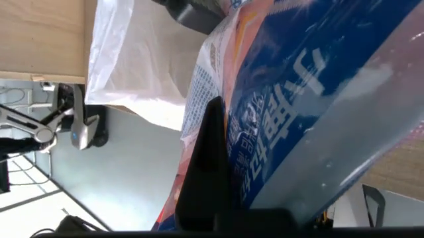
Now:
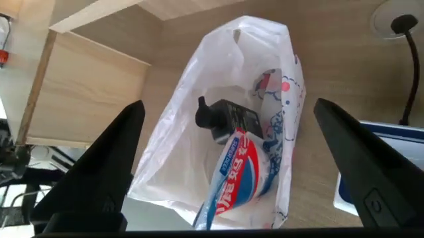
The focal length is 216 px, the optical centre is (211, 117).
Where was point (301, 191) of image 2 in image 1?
hidden
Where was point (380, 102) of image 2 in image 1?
out of view
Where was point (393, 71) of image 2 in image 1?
out of view
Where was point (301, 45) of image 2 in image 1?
out of view
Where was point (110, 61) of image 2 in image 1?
out of view
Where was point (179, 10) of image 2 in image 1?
out of view
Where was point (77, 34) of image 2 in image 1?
out of view
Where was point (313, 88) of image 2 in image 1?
out of view
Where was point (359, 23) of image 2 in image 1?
out of view
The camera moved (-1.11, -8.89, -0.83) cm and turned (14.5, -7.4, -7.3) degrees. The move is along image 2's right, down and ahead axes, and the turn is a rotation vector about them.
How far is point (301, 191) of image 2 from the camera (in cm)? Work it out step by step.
Match in image 1: hidden, so can't triangulate
Depth by eye ~ 30.9 cm
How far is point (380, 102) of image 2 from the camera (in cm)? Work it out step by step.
Match in image 1: out of view, so can't triangulate
Depth by eye ~ 27.2 cm
